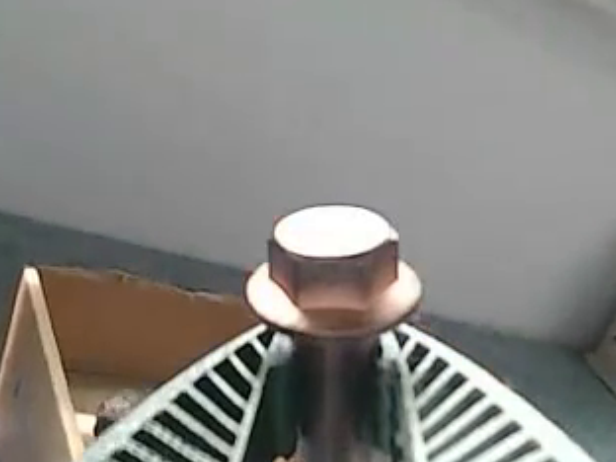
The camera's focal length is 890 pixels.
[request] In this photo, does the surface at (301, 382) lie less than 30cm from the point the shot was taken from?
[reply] Yes
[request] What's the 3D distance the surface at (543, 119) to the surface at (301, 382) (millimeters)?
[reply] 488mm
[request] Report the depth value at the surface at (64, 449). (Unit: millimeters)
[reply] 284mm
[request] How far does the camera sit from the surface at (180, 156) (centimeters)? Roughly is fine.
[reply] 51cm
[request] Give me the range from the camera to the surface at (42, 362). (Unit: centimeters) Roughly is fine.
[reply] 32cm
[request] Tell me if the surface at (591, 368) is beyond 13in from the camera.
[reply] Yes
